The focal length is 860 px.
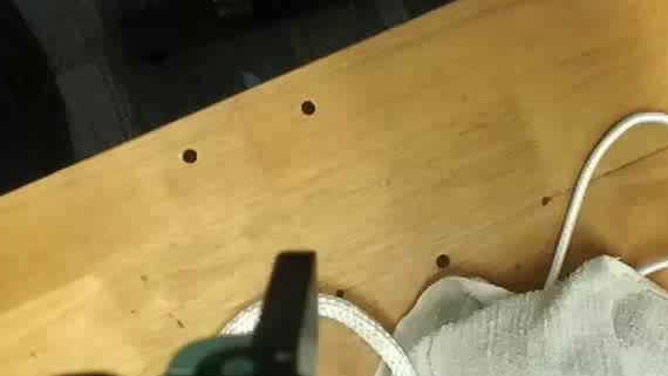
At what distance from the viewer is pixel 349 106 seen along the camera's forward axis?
0.552 metres

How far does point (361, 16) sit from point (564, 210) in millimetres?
982

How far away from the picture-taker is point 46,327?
55.9 centimetres

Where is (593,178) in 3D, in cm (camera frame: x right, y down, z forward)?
(17.1, -0.6, 55.7)

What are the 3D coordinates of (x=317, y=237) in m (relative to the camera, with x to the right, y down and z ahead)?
(-0.010, 0.032, 0.557)

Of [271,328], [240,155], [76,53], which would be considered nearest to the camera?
[271,328]

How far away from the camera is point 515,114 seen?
55.4 cm

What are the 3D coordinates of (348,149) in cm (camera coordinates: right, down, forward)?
(1.0, -2.5, 55.4)

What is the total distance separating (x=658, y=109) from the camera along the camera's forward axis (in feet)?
1.822

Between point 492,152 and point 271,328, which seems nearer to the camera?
point 271,328

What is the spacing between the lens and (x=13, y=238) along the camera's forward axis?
55.5cm

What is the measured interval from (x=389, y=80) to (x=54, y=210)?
22.7cm

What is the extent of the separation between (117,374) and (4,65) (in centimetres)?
103.6

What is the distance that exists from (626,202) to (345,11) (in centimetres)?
99.5

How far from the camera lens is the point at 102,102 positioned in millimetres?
1515

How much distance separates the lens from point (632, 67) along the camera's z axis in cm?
55.3

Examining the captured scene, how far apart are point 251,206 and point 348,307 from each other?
3.53 inches

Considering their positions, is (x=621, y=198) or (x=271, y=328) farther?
(x=621, y=198)

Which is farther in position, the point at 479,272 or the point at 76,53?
the point at 76,53

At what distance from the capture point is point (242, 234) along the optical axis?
0.556 m

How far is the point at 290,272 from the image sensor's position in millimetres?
147

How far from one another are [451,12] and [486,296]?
7.34 inches

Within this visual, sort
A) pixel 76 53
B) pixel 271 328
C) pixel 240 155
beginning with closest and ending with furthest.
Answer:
pixel 271 328, pixel 240 155, pixel 76 53
